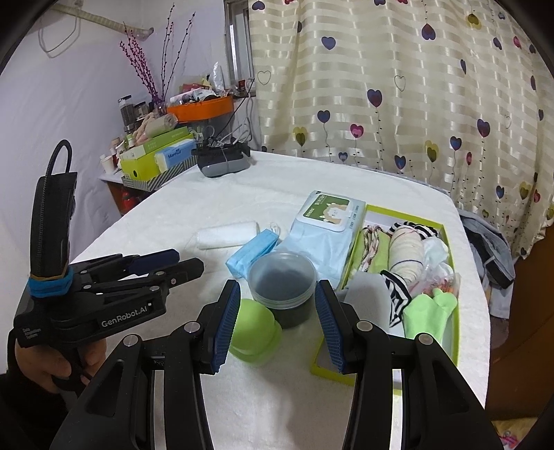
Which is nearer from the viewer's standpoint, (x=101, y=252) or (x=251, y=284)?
(x=251, y=284)

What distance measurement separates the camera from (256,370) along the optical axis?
18.2 cm

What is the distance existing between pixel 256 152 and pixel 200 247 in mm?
436

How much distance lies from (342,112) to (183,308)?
2.261ft

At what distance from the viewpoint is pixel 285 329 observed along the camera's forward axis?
217 mm

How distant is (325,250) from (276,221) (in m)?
0.151

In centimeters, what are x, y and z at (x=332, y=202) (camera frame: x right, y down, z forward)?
(8.0, -4.1, 29.1)

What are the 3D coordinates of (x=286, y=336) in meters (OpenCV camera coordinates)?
(0.012, 0.113, 0.210)

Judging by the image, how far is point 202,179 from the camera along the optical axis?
54.2 cm

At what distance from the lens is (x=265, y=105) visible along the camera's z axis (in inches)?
24.01

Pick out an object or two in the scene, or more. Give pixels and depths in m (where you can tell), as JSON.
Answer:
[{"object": "folded blue face mask", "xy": [255, 252]}, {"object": "green box", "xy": [455, 322]}, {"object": "rolled white towel", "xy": [227, 234], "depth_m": 0.323}, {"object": "grey tub", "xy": [282, 287], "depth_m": 0.209}, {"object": "green lid", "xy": [255, 331], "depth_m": 0.163}]

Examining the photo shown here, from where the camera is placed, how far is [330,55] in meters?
0.480

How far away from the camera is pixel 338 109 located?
59.1 centimetres

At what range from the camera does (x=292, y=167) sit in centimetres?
54.3

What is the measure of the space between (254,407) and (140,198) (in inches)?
47.45

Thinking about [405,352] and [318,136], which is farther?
[318,136]

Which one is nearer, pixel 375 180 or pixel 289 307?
pixel 289 307

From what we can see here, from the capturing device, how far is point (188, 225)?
38.4 cm
